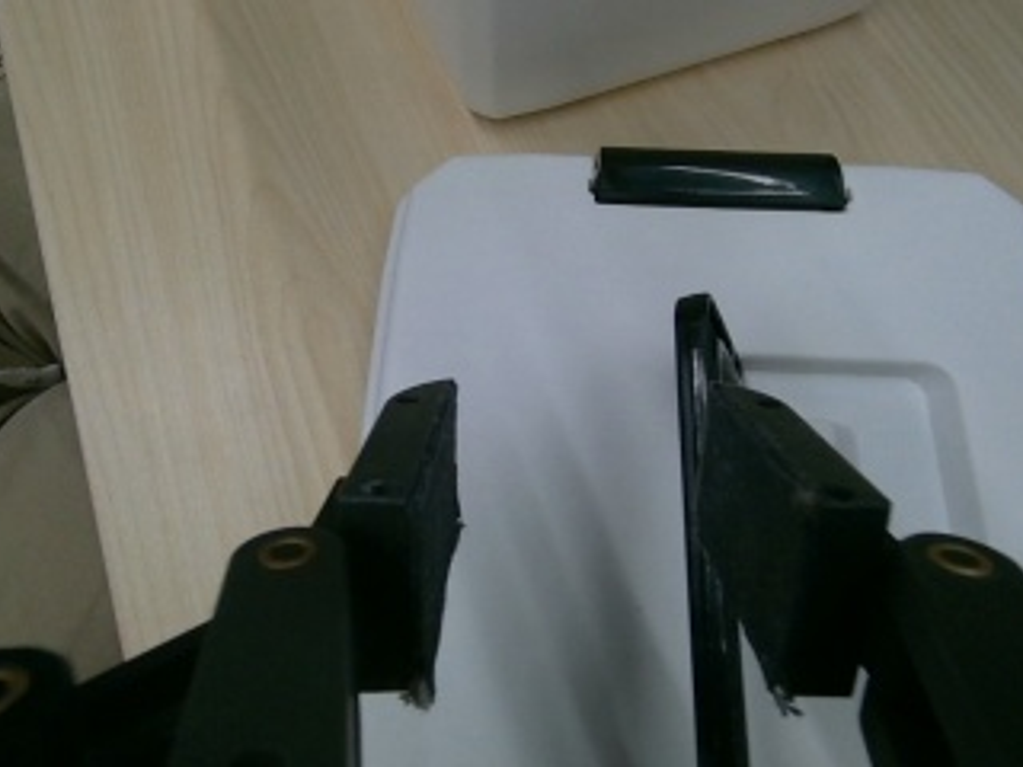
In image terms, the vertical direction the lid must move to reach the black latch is up.
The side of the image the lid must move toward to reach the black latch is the right.
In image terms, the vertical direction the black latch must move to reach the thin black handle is down.
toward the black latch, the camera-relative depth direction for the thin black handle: farther
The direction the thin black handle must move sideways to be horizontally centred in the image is left.
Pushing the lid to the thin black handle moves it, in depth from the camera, closer
